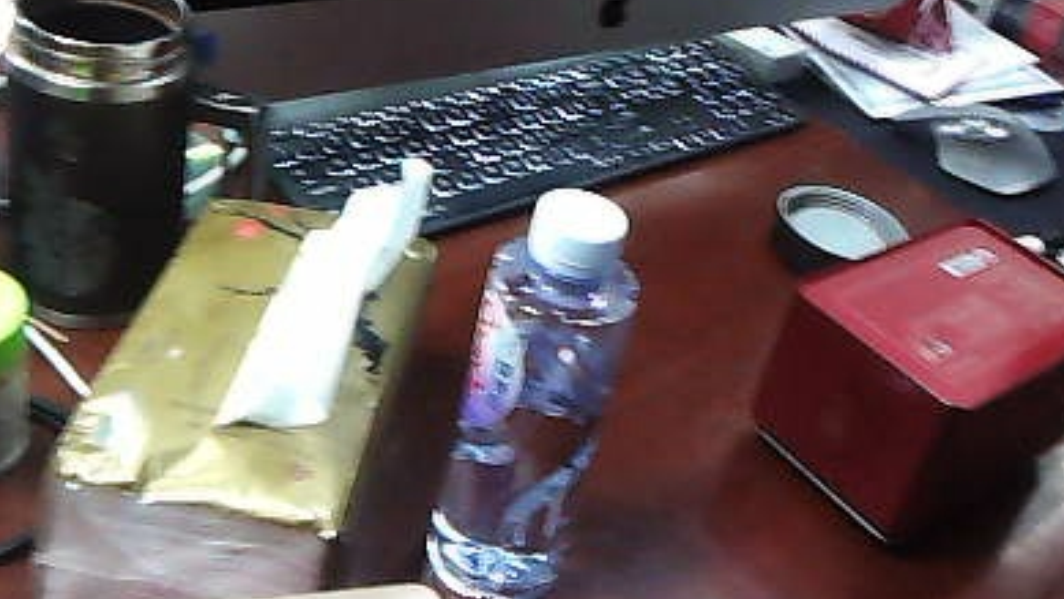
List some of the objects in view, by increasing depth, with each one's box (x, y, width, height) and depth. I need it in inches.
round metal lid: [774, 186, 134, 85], 31.7 in
black keyboard: [268, 41, 533, 191], 32.1 in
white computer mouse: [897, 104, 162, 93], 38.2 in

